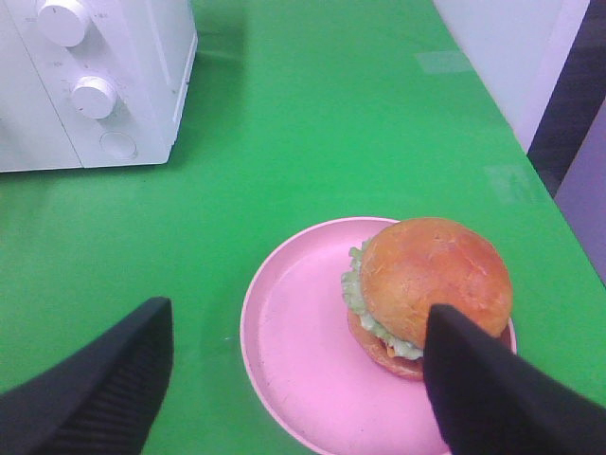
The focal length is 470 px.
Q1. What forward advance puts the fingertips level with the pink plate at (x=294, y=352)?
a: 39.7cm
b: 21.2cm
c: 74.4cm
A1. b

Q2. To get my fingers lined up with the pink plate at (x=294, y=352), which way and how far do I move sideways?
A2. left by 0.3cm

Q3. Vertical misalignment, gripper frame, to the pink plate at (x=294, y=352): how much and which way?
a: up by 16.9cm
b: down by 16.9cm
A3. b

